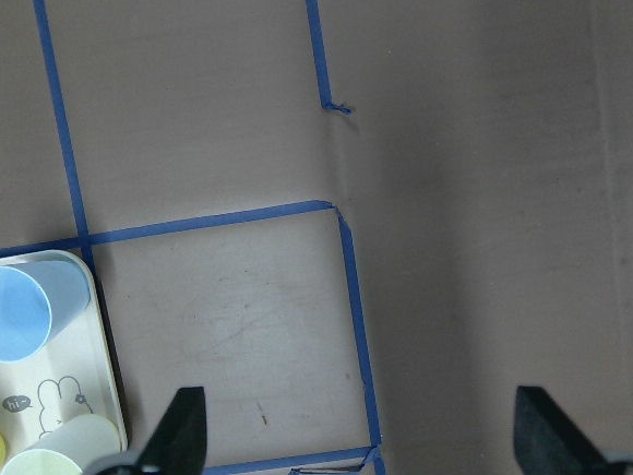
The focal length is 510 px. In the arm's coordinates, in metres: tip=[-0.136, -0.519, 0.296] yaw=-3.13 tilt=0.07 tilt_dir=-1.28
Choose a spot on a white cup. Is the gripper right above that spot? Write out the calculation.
White cup: pixel (64, 452)
Where the gripper would land: (348, 262)
Offset right in the picture ~ -0.231 m
Offset up in the picture ~ -0.140 m
Picture right, in the arm's axes = (cos(yaw), sin(yaw)) = (cos(-3.13), sin(-3.13)) = (-1.000, -0.012)
Picture up, in the arm's axes = (-sin(yaw), cos(yaw)) = (0.012, -1.000)
Move = offset right * picture right + offset up * picture up = -0.231 * (-1.000, -0.012) + (-0.140) * (0.012, -1.000) = (0.229, 0.143) m
Target = tip + move = (-0.136, -0.519) + (0.229, 0.143) = (0.093, -0.376) m
Length of the move = sqrt(0.229**2 + 0.143**2) = 0.270 m
Lined up (within 0.02 m)? 0.270 >= 0.02, so no
